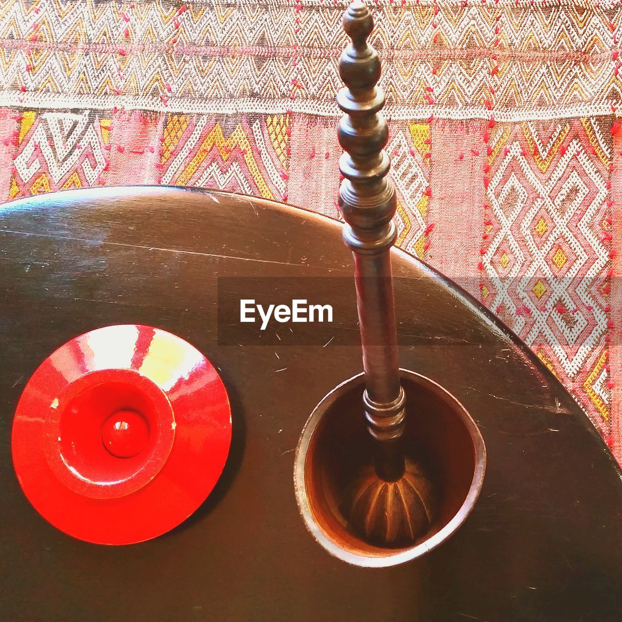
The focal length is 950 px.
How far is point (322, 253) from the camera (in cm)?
62.8
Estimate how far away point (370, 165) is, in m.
0.407
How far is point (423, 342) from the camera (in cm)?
59.6
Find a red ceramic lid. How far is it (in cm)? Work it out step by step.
Position in the image: (120, 435)
Endpoints: (42, 515), (201, 354)
Size in pixels = √((201 - 42)² + (515 - 354)²) = 226 px
Physical size ≈ 13.0 cm
Depth = focal length · physical size / size in pixels = 950 · 13.0 / 226 = 54.6 cm
